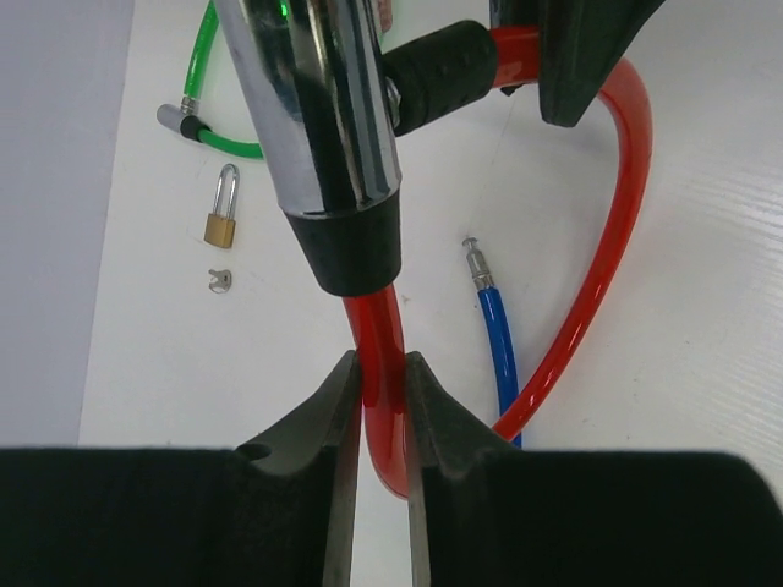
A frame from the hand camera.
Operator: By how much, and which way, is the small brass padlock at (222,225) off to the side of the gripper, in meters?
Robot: left by 0.148
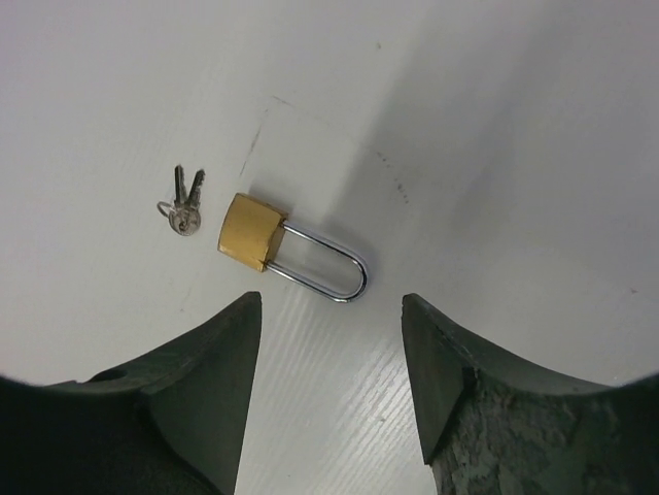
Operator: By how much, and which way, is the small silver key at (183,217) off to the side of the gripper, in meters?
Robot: left by 0.077
